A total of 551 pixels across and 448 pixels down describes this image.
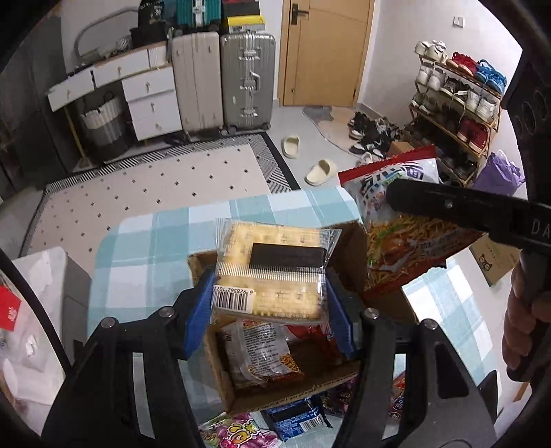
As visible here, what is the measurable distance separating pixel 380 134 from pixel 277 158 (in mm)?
1104

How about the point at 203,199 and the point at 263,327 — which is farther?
the point at 203,199

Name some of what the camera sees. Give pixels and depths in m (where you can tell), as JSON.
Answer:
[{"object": "clear-wrapped cracker pack", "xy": [271, 272]}, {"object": "open cardboard box", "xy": [347, 255], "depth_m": 0.296}, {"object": "noodle-snack packet", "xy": [254, 348]}]

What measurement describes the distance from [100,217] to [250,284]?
155.2cm

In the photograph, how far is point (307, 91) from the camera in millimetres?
2078

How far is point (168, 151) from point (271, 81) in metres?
0.995

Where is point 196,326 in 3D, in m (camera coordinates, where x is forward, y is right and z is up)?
(0.072, -0.029, -0.043)

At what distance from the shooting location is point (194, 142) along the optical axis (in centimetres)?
163.5

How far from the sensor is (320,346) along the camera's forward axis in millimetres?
263

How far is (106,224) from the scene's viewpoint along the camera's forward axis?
3.598 ft

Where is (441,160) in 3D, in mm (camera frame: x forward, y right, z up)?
(1312, 1453, 489)

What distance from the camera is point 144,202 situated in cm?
123.0

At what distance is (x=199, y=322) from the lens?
0.076 m

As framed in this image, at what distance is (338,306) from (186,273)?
1.067 ft

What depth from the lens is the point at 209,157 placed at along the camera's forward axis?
1564 millimetres

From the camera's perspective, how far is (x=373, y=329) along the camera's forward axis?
62mm

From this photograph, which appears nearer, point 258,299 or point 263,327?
point 258,299

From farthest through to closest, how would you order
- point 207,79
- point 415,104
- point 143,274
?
point 415,104
point 207,79
point 143,274
